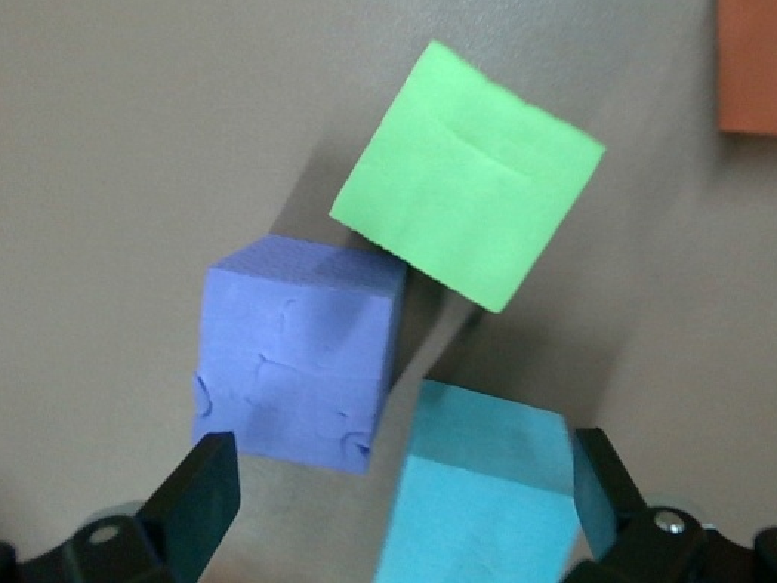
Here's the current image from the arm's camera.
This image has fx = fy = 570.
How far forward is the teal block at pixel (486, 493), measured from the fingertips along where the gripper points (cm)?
Something like 2 centimetres.
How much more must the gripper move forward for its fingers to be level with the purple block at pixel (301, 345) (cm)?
About 2 centimetres along the axis.
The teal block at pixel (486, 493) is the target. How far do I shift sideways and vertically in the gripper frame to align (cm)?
You'd move 2 centimetres right and 3 centimetres down.
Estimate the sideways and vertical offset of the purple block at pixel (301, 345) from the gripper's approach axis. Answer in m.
Move 0.03 metres left and 0.02 metres up.
